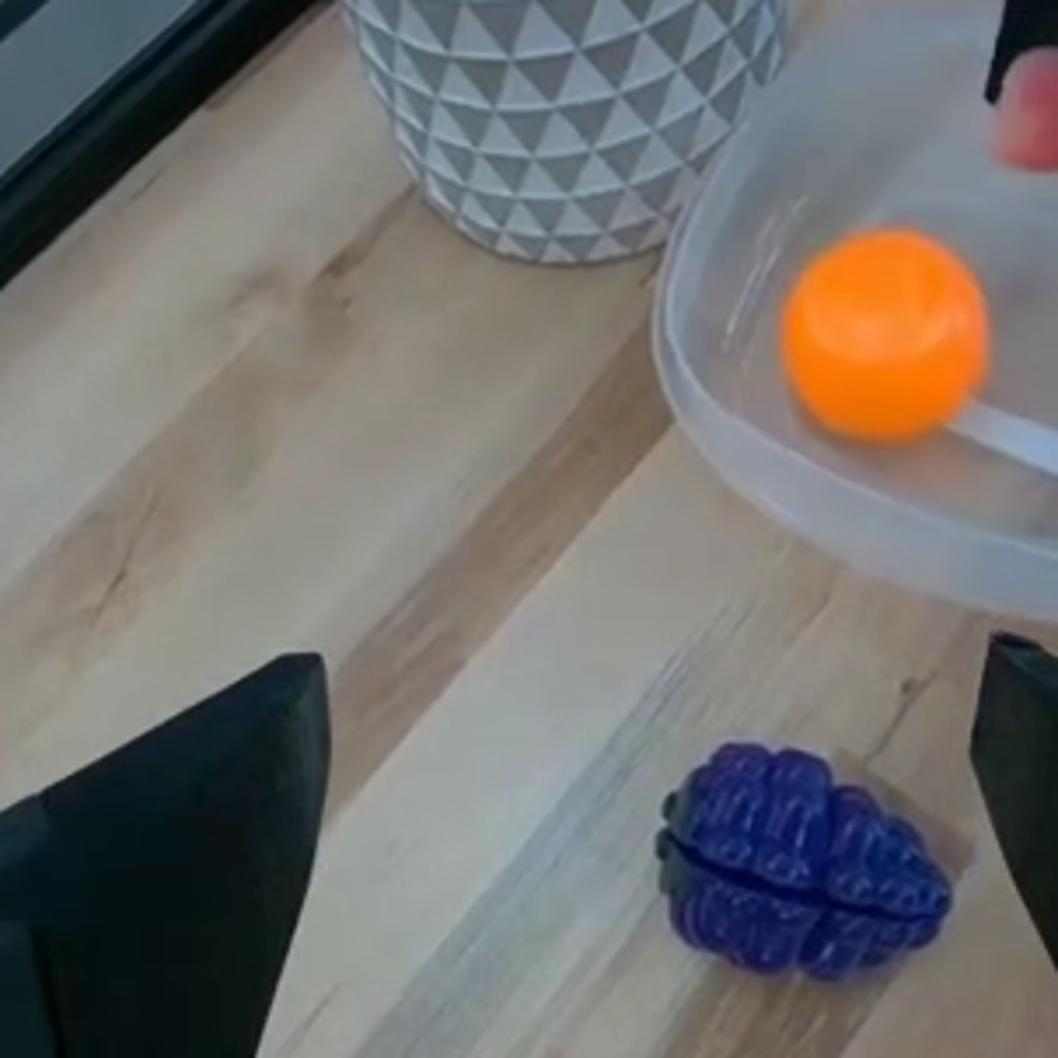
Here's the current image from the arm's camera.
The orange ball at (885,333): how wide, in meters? 0.051 m
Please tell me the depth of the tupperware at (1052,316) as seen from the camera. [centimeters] 32.8 cm
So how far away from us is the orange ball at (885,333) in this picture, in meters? 0.281 m
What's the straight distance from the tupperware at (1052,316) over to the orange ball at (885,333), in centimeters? 7.9 cm
